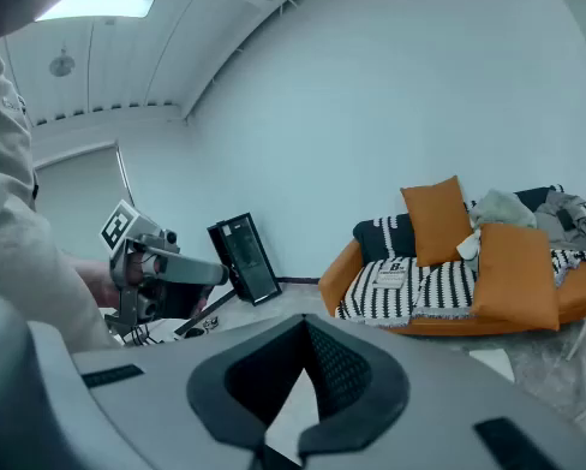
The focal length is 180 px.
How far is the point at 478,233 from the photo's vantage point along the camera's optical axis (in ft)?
2.450

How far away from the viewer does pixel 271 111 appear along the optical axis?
1563mm

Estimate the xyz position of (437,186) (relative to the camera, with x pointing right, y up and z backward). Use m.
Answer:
(0.922, 0.306, -0.931)

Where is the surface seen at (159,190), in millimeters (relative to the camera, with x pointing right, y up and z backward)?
(-1718, 550, -2029)

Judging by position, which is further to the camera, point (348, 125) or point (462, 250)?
point (348, 125)

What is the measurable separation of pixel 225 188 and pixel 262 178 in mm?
756

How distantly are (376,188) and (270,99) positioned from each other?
4.334 ft

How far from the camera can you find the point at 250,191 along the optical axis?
7.023 ft

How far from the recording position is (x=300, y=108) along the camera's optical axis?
1391 mm

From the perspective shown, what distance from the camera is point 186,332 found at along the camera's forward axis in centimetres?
194.5

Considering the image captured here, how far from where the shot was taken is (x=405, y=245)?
46.38 inches

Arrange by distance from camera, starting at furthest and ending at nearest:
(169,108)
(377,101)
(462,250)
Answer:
1. (169,108)
2. (377,101)
3. (462,250)

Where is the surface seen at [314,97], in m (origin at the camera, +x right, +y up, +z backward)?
(0.156, 1.144, -1.285)

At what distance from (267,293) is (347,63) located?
2.415 meters

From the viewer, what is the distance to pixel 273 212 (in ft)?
6.687

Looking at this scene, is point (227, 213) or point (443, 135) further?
point (227, 213)

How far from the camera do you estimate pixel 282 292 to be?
2.201 m

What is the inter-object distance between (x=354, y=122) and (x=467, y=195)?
965mm

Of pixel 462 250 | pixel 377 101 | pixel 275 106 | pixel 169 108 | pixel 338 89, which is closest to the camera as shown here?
pixel 462 250

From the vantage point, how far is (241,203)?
7.572ft

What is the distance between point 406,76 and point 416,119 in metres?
0.315

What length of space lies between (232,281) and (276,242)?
0.771 metres

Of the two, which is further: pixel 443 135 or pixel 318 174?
pixel 318 174
